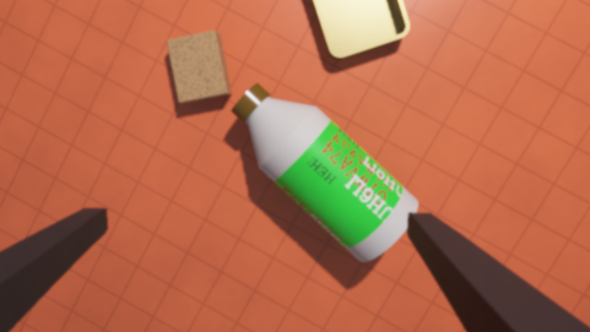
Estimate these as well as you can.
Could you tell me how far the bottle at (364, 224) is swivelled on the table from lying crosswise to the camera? 43 degrees
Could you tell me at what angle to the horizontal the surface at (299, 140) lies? 13 degrees
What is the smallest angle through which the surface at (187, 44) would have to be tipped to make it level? 0 degrees
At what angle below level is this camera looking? 81 degrees
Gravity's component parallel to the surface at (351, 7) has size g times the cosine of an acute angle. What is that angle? 90 degrees
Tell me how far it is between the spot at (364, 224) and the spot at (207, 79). 16 cm
